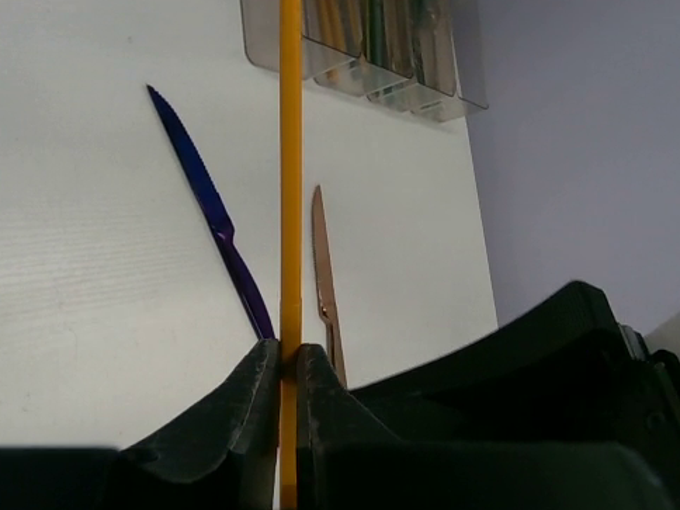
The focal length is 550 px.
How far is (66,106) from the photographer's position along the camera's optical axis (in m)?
0.328

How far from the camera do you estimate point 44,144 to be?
31.4cm

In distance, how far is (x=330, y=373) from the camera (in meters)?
0.115

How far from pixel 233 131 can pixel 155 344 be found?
0.177 metres

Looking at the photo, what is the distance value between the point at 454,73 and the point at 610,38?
0.179 m

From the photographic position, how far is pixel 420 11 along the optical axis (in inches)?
26.07

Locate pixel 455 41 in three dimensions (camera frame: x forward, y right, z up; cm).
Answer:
(78.6, 15.9, 29.4)

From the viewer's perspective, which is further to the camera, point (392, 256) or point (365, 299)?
point (392, 256)

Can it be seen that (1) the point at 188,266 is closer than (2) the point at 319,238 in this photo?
Yes

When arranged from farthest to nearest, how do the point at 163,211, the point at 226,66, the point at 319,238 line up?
the point at 319,238, the point at 226,66, the point at 163,211

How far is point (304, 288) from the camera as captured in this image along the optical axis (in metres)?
0.467

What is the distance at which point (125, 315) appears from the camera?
13.35 inches

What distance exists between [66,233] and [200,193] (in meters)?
0.102

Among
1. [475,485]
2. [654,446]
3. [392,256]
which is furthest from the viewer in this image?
[392,256]

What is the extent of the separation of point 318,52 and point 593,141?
0.410 m

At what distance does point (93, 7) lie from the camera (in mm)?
350

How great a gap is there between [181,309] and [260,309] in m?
0.070

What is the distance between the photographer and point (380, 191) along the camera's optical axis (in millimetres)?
570

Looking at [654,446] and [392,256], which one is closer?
[654,446]

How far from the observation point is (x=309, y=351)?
0.129 meters

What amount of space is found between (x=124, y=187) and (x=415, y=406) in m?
0.262

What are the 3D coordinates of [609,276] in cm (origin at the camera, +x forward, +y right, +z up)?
(69.8, 33.4, -2.7)

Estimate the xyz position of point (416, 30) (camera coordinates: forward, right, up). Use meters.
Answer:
(0.650, 0.087, 0.257)
